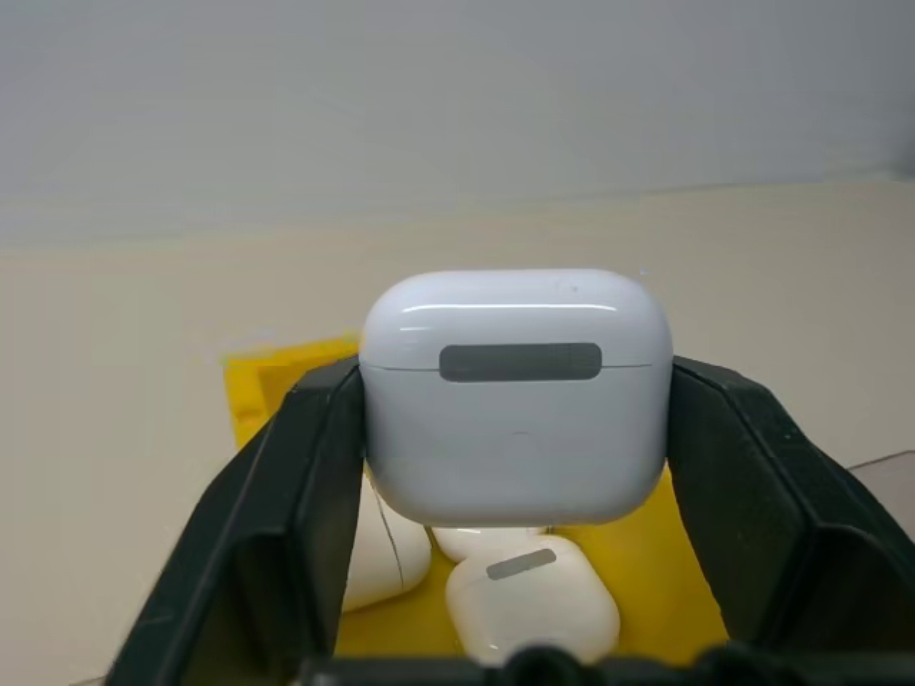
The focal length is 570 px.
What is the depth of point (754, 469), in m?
0.07
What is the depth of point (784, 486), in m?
0.06
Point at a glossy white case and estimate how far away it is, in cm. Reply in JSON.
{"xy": [535, 592], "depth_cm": 17.4}
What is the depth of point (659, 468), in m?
0.09
